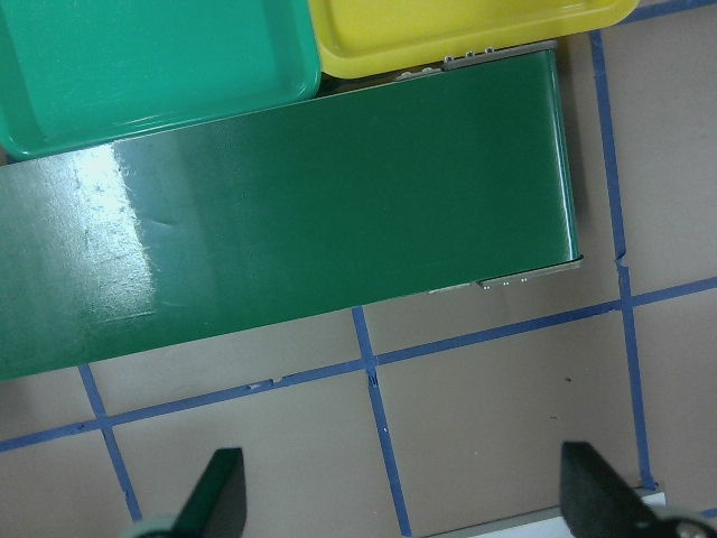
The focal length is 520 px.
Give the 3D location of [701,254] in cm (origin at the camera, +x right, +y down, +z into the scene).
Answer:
(30.7, -1.4, 46.5)

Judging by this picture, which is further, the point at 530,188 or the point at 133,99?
the point at 133,99

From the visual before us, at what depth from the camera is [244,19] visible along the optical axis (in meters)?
0.403

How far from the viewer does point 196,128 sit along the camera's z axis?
0.357 meters

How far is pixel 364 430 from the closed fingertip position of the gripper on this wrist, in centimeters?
33.9

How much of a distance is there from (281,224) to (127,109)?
16.8 cm

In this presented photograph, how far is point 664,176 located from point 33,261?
50.8cm

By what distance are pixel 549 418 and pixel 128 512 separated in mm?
411

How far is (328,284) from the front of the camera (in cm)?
38.0

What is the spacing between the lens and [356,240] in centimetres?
37.6

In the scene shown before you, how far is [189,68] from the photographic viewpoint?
1.346ft

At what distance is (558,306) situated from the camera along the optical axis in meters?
0.470

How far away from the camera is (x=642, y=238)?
45.9 cm

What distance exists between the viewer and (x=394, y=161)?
0.367 meters

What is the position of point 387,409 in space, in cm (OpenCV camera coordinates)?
(2.5, 12.9, 48.3)

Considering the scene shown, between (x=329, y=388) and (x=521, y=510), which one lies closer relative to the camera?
(x=329, y=388)

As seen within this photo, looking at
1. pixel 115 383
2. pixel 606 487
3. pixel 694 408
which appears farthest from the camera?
pixel 694 408

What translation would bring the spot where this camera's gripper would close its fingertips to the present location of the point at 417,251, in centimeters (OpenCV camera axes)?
(2.9, -7.2, 21.8)

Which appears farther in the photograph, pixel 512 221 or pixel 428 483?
pixel 428 483

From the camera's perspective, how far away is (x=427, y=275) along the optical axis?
38.1cm

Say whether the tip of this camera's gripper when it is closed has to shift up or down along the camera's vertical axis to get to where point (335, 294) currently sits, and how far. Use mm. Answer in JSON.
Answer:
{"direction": "up", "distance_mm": 41}

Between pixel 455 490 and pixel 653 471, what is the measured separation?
0.652 feet

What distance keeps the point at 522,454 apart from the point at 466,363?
0.366ft

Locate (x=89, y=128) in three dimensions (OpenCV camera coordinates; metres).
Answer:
(-0.218, -0.115, 0.418)

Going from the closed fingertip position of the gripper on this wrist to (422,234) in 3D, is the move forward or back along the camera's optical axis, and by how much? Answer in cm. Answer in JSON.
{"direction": "forward", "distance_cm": 21.6}

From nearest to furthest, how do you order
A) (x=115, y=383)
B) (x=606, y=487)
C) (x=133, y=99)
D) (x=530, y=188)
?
1. (x=606, y=487)
2. (x=530, y=188)
3. (x=133, y=99)
4. (x=115, y=383)

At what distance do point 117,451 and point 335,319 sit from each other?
0.238 m
